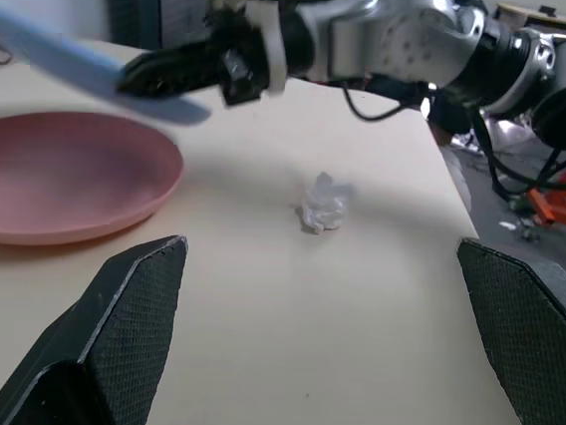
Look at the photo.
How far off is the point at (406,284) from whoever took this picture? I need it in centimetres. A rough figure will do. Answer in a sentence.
The camera sees the point at (406,284) at a depth of 29 cm.

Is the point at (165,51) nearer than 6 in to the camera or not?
no

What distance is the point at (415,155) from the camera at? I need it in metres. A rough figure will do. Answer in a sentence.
The range from the camera to the point at (415,155) is 0.50 m.

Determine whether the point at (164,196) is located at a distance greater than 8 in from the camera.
yes

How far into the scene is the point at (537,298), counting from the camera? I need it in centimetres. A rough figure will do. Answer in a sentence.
From the viewpoint of this photo, the point at (537,298) is 7 cm away.

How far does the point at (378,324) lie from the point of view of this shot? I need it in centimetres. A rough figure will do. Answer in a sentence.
The estimated depth of the point at (378,324) from the camera is 26 cm.

